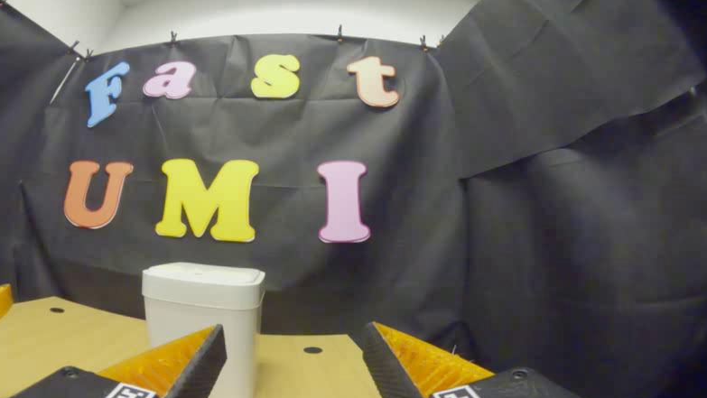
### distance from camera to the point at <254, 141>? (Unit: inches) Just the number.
38.5

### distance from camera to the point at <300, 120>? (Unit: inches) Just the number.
40.6

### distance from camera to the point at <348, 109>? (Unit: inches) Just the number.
41.3

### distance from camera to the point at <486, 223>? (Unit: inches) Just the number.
33.7

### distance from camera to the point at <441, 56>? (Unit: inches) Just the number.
43.3

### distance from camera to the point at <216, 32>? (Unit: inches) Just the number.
42.4

